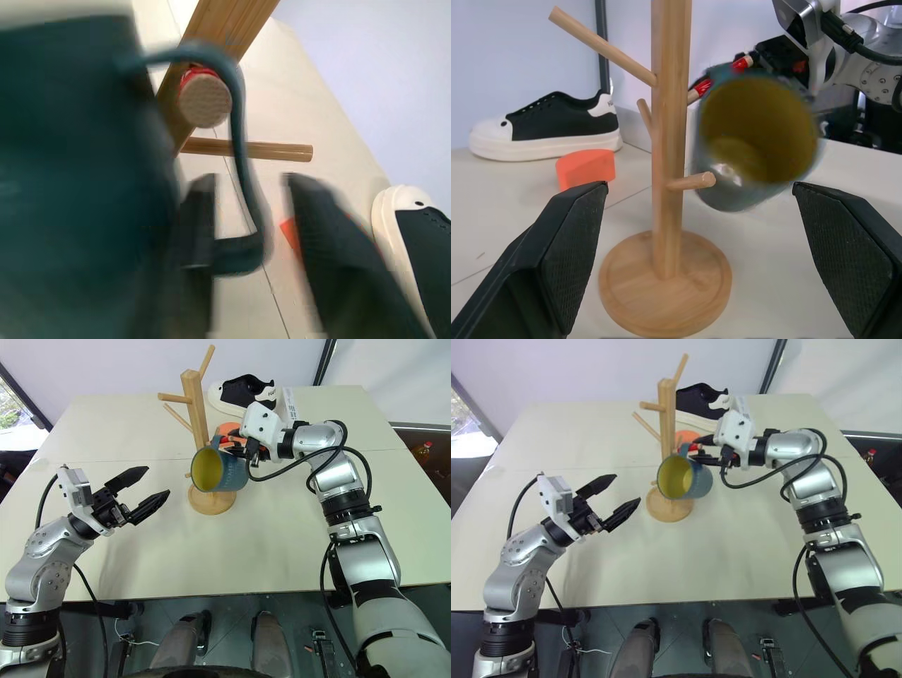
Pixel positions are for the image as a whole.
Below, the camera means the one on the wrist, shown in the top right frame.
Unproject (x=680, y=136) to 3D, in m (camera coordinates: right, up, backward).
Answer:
(0.003, 0.024, -0.196)

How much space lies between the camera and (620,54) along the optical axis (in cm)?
16.8

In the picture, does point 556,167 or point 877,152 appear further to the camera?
point 877,152

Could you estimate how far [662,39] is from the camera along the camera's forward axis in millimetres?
167

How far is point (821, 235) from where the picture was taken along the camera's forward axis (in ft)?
0.272

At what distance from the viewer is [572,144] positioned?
20.25 inches

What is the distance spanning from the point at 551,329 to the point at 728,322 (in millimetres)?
199

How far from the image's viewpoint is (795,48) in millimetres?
239

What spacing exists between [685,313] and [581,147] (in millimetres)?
383

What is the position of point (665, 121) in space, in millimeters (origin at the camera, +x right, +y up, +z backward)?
(-8, 33, -188)

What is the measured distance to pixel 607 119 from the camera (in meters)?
0.539

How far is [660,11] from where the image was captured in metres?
0.161

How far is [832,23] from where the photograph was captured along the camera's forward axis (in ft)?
0.647

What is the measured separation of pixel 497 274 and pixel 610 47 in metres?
0.145

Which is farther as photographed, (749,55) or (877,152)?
(877,152)

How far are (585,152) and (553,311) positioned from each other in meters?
0.386

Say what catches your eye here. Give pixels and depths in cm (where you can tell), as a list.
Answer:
- orange block (586, 168): 41.2 cm
- post (667, 141): 19.4 cm
- mug (760, 146)
